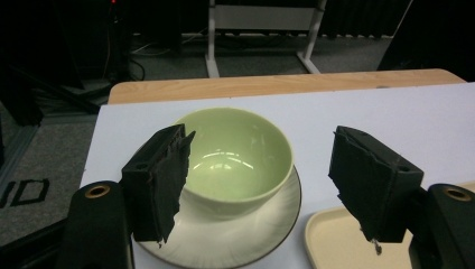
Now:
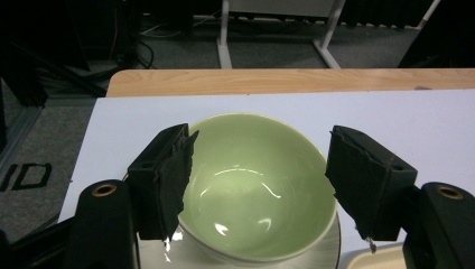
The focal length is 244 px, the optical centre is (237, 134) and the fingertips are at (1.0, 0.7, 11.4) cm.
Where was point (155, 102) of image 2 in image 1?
[151, 107]
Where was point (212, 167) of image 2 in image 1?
[198, 151]
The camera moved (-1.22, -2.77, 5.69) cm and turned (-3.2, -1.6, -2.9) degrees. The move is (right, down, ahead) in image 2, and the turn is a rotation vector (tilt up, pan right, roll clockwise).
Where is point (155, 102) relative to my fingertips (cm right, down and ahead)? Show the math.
Match in image 1: (151, 107)
Lens distortion: small
Without the rotation = (151, 107) rotated by (3.2, 1.6, 2.9) degrees = (160, 89)
Disparity in y = 89 − 102 = -13 px
Pixels from centre = 89 − 134 = -45 px
Depth = (focal length × move down − pixels from centre × move ahead) ÷ disparity = (244 × (-2.77) − (-45) × 5.69) ÷ (-13) = (-675.88 − (-256.05)) ÷ (-13) = -419.83 ÷ (-13) = 32.3 cm
Right of the camera ≈ -11.0 cm
Down from the camera ≈ -4.3 cm
From the fingertips = (right, down, depth) − fingertips = (-11.0, -4.3, 32.3) − (1.0, 0.7, 11.4) = (-12.0, -5.0, 20.9) cm
Is that point where the fingertips would close? no
